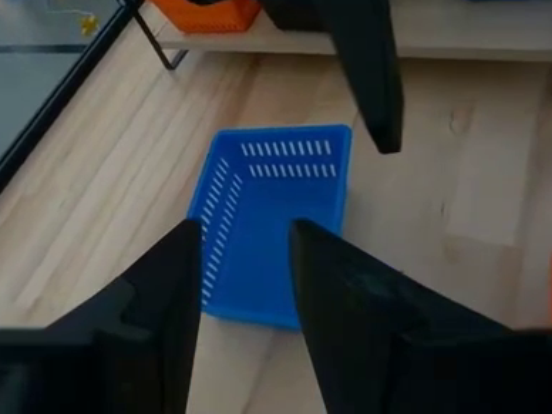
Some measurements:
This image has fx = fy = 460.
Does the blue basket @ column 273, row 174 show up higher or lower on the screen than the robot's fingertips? The blue basket @ column 273, row 174 is higher in the photo.
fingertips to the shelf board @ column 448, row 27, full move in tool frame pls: Move 188 mm right, 30 mm up and 301 mm forward.
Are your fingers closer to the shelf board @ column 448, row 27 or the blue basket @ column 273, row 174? I'd say the blue basket.
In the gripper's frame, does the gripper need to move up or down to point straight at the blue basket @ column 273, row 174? You'd move down.
